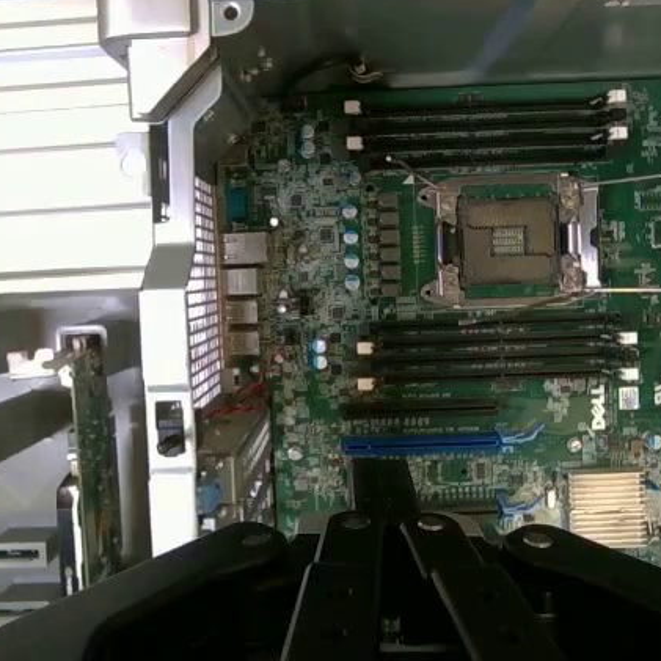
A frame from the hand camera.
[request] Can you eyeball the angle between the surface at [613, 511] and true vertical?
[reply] ~88°.
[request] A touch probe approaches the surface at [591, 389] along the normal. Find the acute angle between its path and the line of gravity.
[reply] ~5°.
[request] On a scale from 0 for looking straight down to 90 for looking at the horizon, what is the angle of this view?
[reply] ~7°.
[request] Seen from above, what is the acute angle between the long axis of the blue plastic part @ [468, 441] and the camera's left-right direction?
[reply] ~4°.
